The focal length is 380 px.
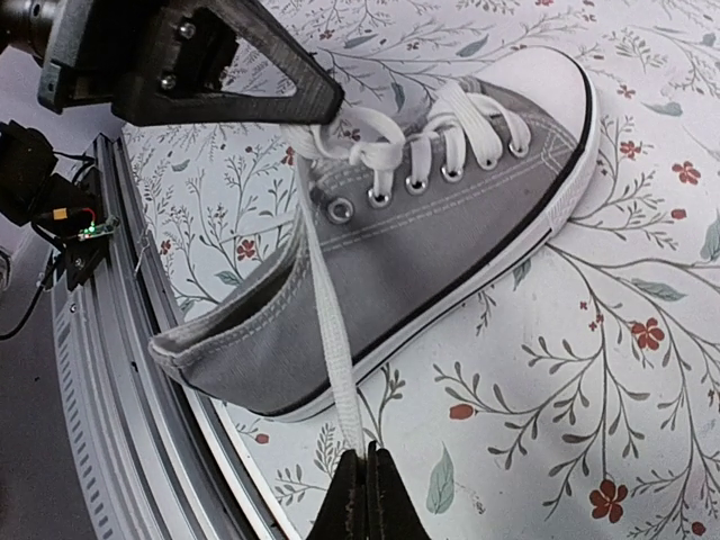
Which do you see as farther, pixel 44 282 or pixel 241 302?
pixel 44 282

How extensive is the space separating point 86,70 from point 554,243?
212mm

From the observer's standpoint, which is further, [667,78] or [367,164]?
[667,78]

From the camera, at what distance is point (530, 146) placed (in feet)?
0.49

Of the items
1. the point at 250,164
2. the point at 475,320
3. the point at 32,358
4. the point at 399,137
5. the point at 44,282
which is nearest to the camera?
the point at 399,137

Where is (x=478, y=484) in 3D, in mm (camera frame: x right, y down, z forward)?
(49, 91, 139)

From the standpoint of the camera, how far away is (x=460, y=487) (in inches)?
5.55

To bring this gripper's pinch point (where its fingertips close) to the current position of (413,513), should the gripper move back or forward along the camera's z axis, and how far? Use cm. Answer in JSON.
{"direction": "back", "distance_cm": 3.0}

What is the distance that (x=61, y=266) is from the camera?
36.7cm

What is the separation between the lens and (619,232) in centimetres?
15.7

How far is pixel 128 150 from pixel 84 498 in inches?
15.39

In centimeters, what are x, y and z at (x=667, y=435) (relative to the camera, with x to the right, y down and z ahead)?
(12.8, 7.0, 11.4)

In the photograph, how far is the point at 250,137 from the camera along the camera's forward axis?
0.30 m

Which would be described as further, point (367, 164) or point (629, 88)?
point (629, 88)

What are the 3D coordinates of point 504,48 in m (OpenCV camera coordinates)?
(0.104, -0.159, 0.234)

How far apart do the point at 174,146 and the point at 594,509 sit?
0.43m

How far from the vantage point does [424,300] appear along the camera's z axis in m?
0.15

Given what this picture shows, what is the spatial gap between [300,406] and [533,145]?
0.500ft

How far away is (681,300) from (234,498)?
0.828ft

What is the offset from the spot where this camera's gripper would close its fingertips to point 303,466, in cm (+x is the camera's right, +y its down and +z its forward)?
(-3.0, 4.5, 7.7)

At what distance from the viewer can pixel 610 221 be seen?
0.16 metres

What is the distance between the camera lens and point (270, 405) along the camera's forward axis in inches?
6.13

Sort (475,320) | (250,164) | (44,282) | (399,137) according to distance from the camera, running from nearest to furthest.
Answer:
(399,137)
(475,320)
(250,164)
(44,282)

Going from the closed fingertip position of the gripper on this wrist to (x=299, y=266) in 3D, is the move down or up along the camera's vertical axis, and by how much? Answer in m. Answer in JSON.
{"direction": "up", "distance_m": 0.053}

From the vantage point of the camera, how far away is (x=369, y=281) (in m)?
0.15

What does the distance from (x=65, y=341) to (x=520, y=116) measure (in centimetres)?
41.5

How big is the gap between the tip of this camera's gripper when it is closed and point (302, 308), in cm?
6.8
